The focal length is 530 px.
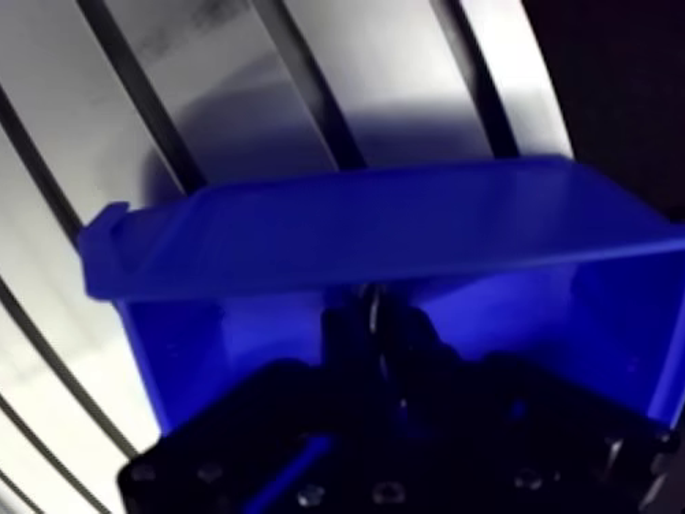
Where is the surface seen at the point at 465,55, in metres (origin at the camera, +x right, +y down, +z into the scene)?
(0.042, -0.066, 0.162)

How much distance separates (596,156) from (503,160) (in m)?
1.14

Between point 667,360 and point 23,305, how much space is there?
23.2cm

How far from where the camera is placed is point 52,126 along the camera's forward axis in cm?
15.7

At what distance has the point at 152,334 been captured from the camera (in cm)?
15.9

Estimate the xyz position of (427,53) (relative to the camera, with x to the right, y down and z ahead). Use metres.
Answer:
(0.028, -0.064, 0.156)

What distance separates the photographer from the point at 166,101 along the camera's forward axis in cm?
15.7

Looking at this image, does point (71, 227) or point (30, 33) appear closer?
point (30, 33)

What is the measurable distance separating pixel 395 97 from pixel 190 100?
0.214ft

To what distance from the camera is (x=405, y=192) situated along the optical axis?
5.73 inches

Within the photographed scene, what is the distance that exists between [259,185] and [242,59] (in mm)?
40

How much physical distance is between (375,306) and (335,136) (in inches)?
2.29

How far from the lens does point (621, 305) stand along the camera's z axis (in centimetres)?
15.1

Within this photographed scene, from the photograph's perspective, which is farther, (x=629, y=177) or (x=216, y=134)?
(x=629, y=177)

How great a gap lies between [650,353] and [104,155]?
0.18 metres

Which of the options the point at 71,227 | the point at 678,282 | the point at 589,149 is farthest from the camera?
the point at 589,149

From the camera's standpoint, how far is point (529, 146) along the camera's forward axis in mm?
169

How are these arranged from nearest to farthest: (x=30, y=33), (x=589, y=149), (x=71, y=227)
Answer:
(x=30, y=33) → (x=71, y=227) → (x=589, y=149)

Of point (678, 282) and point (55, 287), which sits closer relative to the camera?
point (678, 282)

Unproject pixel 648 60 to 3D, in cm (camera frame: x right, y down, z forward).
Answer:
(74.6, -46.2, 103.8)

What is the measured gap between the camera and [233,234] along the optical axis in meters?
0.13

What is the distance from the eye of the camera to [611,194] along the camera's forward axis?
0.13 m

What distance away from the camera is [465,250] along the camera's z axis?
4.28 inches
